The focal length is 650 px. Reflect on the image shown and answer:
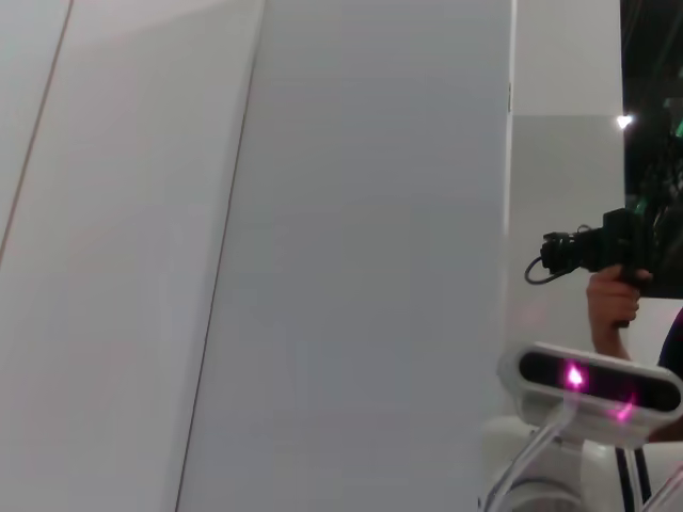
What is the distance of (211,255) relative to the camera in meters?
0.904

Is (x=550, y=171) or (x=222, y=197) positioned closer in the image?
(x=222, y=197)

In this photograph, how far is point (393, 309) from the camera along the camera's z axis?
0.863 metres

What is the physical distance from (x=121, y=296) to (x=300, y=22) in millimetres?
556

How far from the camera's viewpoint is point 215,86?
0.905 metres

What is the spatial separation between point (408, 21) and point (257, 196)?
360 millimetres

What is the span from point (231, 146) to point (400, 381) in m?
0.419

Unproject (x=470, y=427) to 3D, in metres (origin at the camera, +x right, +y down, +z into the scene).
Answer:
(0.167, 0.208, 0.804)

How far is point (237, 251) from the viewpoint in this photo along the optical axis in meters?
0.920

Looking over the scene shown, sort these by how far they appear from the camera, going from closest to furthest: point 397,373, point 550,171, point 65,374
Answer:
1. point 65,374
2. point 397,373
3. point 550,171

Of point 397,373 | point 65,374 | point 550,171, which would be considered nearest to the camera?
point 65,374

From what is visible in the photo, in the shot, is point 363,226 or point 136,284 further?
point 363,226

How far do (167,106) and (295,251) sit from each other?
0.257 meters

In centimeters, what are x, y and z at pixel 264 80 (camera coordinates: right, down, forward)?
(-10.8, -27.6, 100.6)

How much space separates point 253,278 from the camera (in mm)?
904

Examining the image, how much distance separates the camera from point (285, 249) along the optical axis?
911 millimetres

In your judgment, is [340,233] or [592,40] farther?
[592,40]

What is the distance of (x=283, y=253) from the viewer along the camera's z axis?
91.0cm

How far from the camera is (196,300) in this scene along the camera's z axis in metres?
0.866

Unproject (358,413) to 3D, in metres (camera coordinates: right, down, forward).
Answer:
(0.030, 0.197, 0.827)

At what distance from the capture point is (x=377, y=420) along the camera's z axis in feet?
2.694

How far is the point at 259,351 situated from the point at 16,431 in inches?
13.92

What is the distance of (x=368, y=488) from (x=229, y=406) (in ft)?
0.674
